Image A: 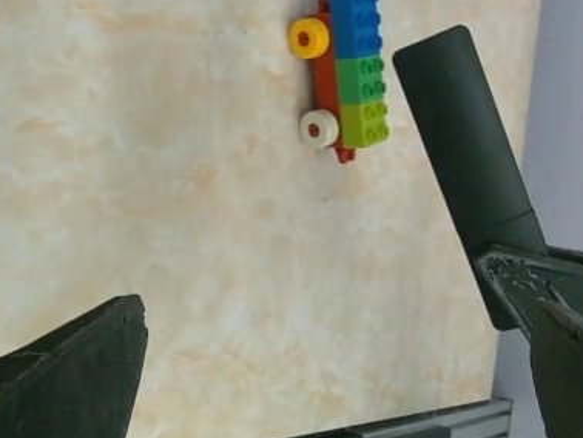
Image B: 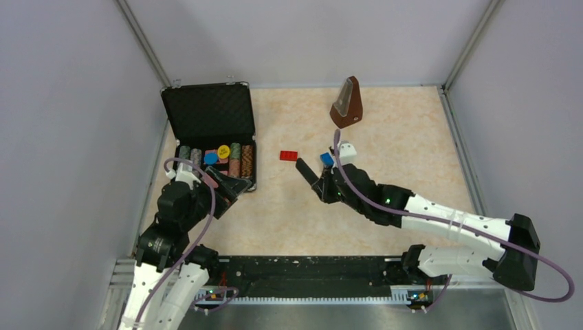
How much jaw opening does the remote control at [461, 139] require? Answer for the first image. 3.8 centimeters
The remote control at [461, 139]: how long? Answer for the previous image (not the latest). 10.4 centimeters
